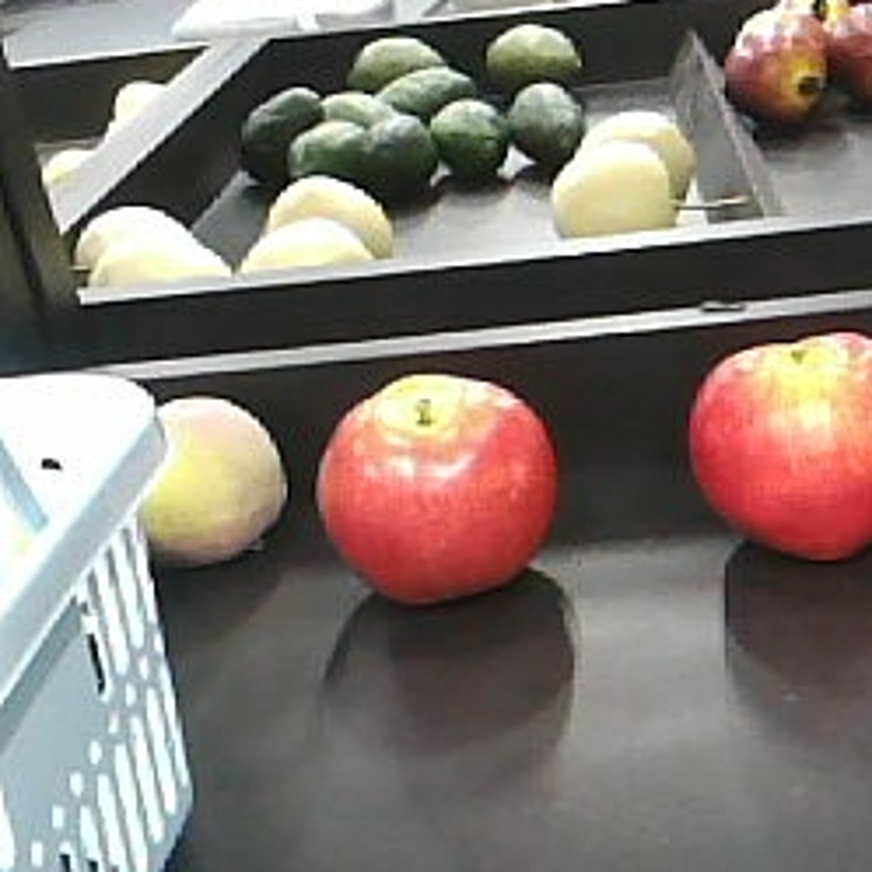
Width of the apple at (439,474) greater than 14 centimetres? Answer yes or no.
no
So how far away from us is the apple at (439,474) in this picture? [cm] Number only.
68.4
